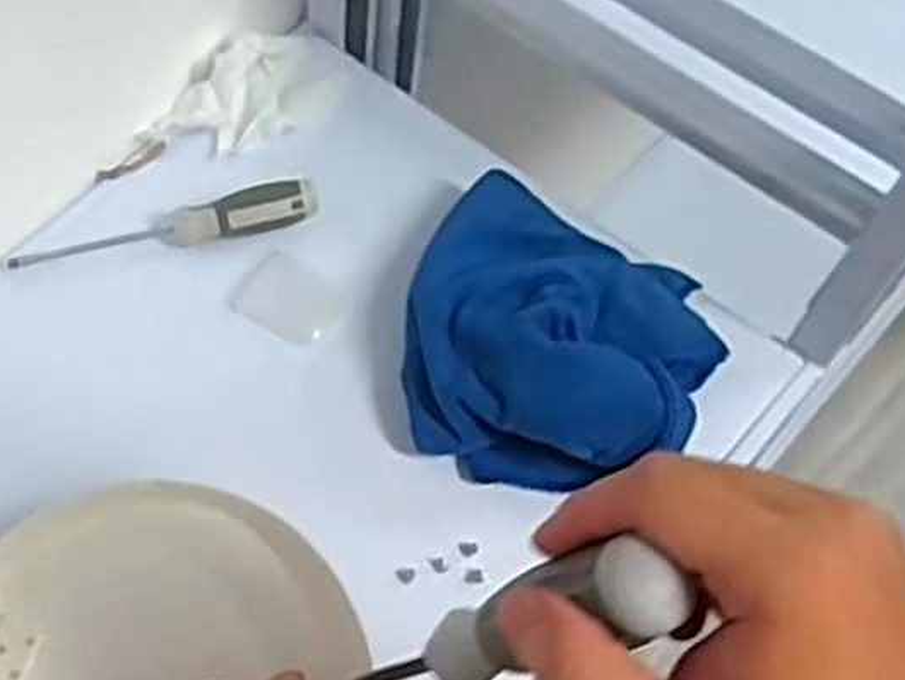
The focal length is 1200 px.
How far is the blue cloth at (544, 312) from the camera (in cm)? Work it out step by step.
Edge pixels: (409, 283), (688, 440)
Physical size across the view ≈ 17.4 cm
Apparent size = √((688 - 409)² + (440 - 283)²) = 320 px
Distance = focal length · physical size / apparent size = 1200 · 17.4 / 320 = 65.2 cm
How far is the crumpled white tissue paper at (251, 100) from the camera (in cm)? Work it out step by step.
Edge pixels: (133, 140), (343, 54)
Physical size across the view ≈ 14.1 cm
Apparent size = √((343 - 133)² + (140 - 54)²) = 227 px
Distance = focal length · physical size / apparent size = 1200 · 14.1 / 227 = 74.5 cm
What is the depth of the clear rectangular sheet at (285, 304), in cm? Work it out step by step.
Edge pixels: (247, 272), (334, 330)
Physical size across the view ≈ 6.1 cm
Apparent size = √((334 - 247)² + (330 - 272)²) = 105 px
Distance = focal length · physical size / apparent size = 1200 · 6.1 / 105 = 69.7 cm
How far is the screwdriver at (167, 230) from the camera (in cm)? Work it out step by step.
Edge pixels: (3, 267), (317, 196)
Physical size across the view ≈ 19.2 cm
Apparent size = √((317 - 3)² + (267 - 196)²) = 322 px
Distance = focal length · physical size / apparent size = 1200 · 19.2 / 322 = 71.6 cm
